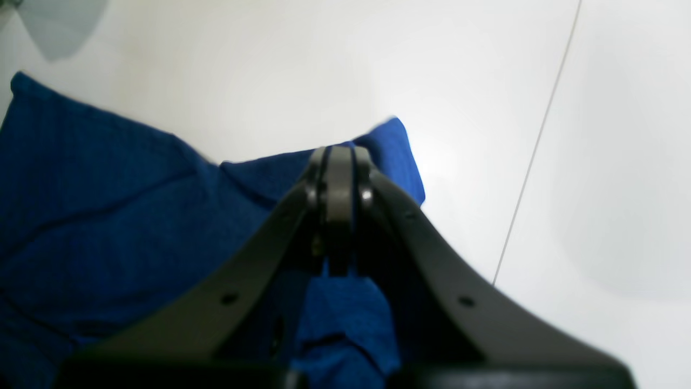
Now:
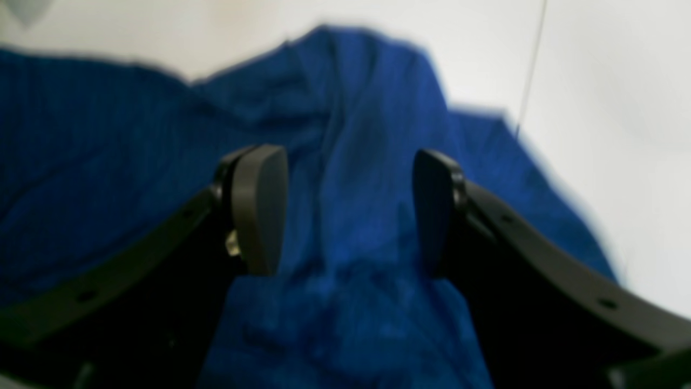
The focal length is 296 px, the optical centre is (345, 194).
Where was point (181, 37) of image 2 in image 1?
[219, 119]
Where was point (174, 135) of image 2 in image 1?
[201, 205]
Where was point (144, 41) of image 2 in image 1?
[184, 116]
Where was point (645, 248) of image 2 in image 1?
hidden
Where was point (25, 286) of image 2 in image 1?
[36, 317]
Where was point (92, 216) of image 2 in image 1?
[111, 263]
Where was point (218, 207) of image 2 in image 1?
on the gripper
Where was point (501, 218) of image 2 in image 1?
on the gripper
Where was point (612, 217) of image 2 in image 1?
hidden
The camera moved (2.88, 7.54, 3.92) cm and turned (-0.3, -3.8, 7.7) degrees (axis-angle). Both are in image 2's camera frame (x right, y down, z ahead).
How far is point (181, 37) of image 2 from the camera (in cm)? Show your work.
In image 1: (219, 119)
Lens distortion: small
Without the rotation = (219, 119) rotated by (0.3, 3.8, -7.7) degrees = (233, 135)
Disparity in y = 135 - 37 = 98 px
Pixels from centre = 135 - 194 = -59 px
Depth = (focal length * move down - pixels from centre * move ahead) / disparity = (296 * 7.54 - (-59) * 3.92) / 98 = (2231.84 - (-231.28)) / 98 = 2463.12 / 98 = 25.1 cm
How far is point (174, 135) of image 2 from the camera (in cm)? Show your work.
In image 1: (201, 205)
Lens distortion: small
Without the rotation = (201, 205) rotated by (0.3, 3.8, -7.7) degrees = (227, 220)
Disparity in y = 220 - 135 = 85 px
Pixels from centre = 220 - 194 = 26 px
Depth = (focal length * move down - pixels from centre * move ahead) / disparity = (296 * 7.54 - 26 * 3.92) / 85 = (2231.84 - 101.92) / 85 = 2129.92 / 85 = 25.1 cm
